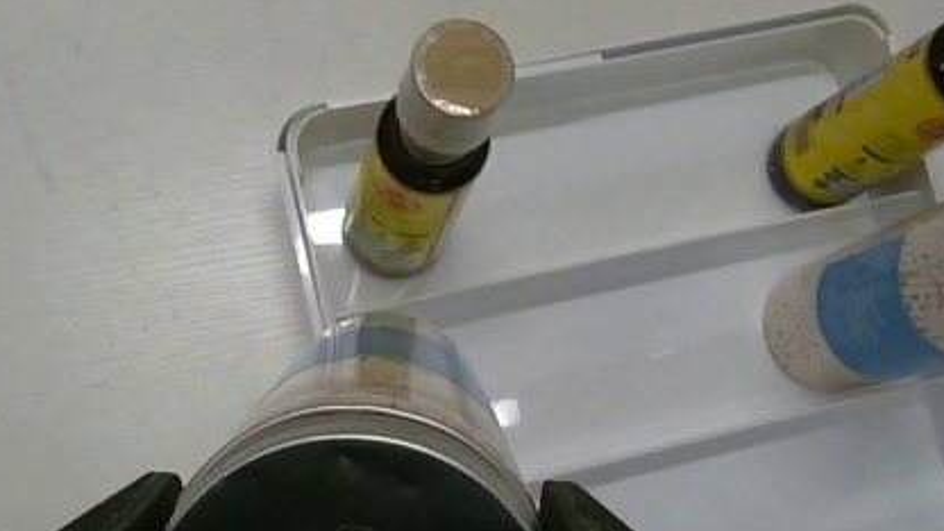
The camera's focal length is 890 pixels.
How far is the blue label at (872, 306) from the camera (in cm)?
33.9
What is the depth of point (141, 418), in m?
0.377
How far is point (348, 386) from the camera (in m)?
0.141
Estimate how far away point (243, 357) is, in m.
0.384
